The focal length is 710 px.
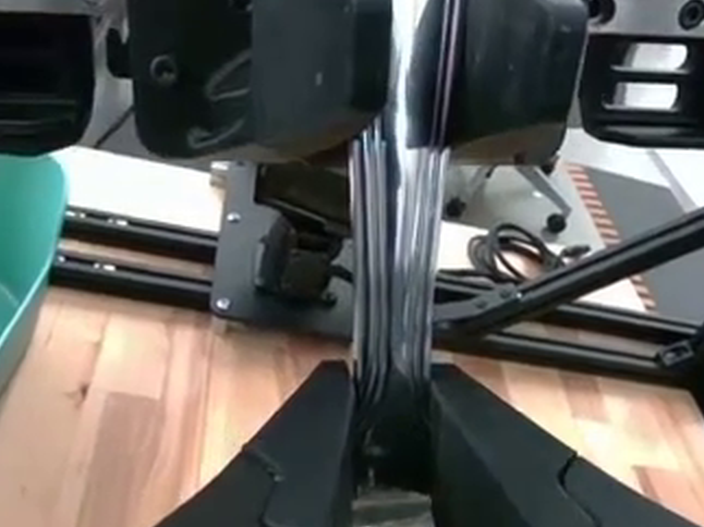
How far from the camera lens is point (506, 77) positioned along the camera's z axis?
84 mm

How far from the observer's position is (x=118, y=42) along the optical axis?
149 millimetres

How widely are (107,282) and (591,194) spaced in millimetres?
2757

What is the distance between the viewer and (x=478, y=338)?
0.605 metres

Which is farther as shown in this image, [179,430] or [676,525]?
[179,430]

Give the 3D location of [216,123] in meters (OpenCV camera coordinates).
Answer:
(-0.025, -0.026, 0.130)

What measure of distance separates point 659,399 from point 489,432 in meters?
0.628

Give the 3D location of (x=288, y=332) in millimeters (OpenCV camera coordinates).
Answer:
(-50, 54, 552)

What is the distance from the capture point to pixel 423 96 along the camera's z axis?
0.307 ft

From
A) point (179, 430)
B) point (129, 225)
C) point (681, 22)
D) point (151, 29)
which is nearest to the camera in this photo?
point (151, 29)

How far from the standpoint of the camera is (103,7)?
0.449ft

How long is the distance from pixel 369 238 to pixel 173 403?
0.415 metres

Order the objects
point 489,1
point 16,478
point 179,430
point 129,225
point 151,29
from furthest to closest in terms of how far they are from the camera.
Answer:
point 129,225
point 179,430
point 16,478
point 151,29
point 489,1

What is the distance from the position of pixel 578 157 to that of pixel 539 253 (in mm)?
2724

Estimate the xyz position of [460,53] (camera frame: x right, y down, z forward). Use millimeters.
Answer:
(14, -28, 94)

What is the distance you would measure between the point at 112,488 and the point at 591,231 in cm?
260.1

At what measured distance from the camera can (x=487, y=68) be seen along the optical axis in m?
0.088

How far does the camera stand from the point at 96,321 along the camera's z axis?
0.514 m

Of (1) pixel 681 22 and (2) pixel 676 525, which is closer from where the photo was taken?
(2) pixel 676 525

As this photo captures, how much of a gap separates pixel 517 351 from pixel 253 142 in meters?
0.544

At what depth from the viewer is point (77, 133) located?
14.2 centimetres

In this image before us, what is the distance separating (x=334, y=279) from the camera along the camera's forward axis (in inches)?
23.31
